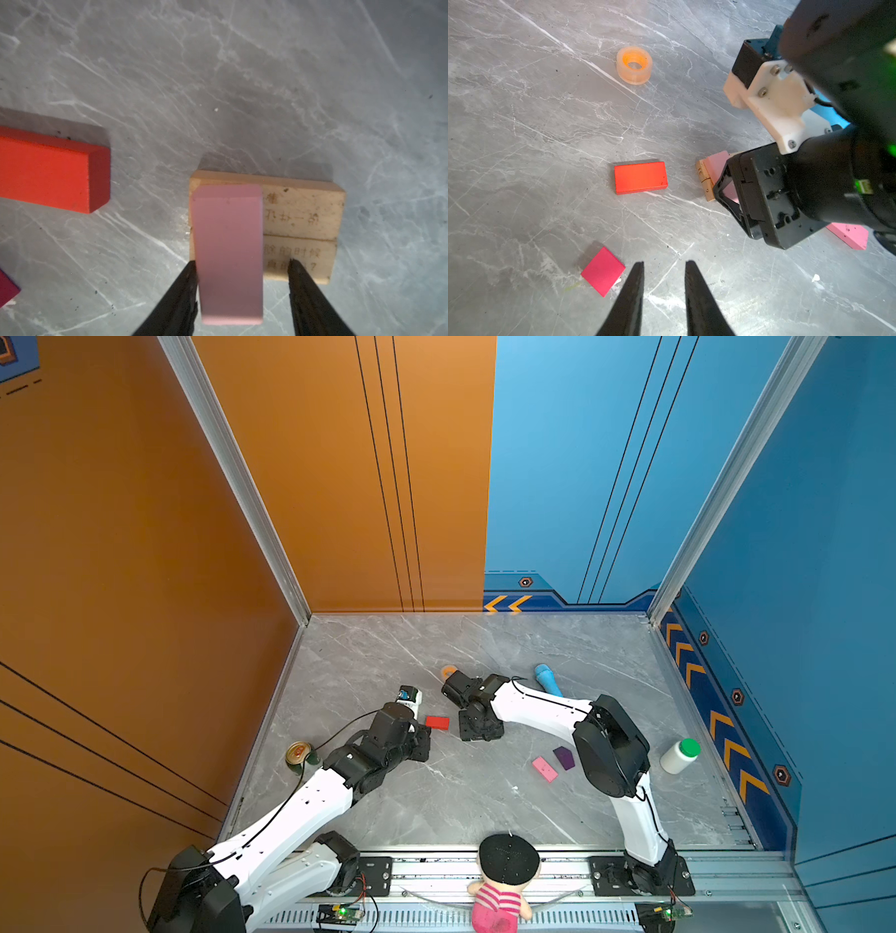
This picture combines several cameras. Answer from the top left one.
With respect to the fingers, the red wooden brick at (x=39, y=171) is located on the left.
Using the gripper's own axes, the move from the fingertips to the pale pink painted wooden brick at (x=228, y=253) is 0.006 m left, 0.020 m up and 0.006 m back.
Along the gripper's pointing direction, the red wooden brick at (x=39, y=171) lies ahead of the fingertips by 0.017 m.
